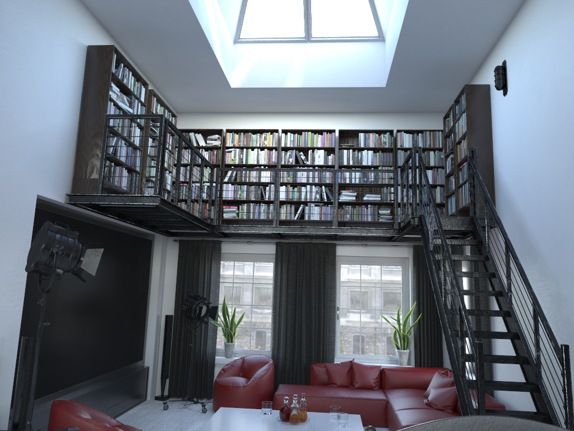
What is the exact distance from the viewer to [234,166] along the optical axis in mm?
7997

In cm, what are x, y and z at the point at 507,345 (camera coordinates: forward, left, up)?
(525, -232, -159)

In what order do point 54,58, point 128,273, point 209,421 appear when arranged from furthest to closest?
point 128,273 > point 209,421 > point 54,58

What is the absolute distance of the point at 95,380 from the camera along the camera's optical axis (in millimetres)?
5825

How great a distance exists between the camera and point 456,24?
5.36 m

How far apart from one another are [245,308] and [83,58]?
4401 millimetres

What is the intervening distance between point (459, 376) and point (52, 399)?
12.7ft

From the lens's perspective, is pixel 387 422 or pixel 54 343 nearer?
pixel 54 343

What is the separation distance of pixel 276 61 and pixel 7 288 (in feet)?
15.5

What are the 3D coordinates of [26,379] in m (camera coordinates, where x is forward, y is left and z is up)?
(3.96, 2.08, -1.46)

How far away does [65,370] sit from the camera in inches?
204

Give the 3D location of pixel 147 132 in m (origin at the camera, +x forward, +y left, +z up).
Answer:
(6.32, 1.77, 0.80)

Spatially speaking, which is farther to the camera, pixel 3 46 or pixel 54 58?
pixel 54 58

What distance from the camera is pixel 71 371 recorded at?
5.30 meters

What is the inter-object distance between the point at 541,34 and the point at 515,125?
37.7 inches

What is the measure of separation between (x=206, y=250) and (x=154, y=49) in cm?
315

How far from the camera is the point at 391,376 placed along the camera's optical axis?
22.7 ft

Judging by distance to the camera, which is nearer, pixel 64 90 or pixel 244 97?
pixel 64 90

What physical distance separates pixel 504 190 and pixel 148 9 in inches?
169

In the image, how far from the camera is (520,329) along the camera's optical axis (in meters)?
4.16

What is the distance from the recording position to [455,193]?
6373mm

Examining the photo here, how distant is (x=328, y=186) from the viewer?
7.88m

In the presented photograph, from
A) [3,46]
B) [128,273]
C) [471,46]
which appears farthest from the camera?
[128,273]
